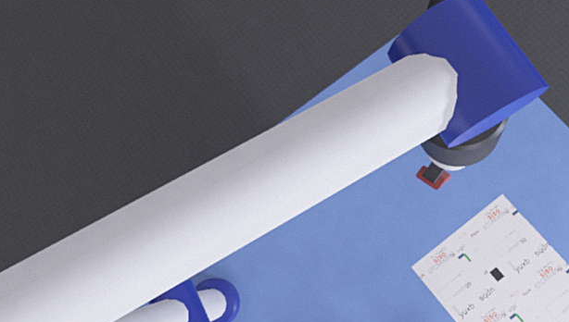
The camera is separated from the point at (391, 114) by 25.7 cm.
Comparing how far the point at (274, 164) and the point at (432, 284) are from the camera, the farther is the point at (432, 284).
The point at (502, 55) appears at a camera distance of 26.2 cm.
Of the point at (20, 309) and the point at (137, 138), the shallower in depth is the point at (20, 309).
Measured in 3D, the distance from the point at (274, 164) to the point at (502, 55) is 14.5 cm.
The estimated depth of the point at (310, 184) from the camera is 25.0 cm.
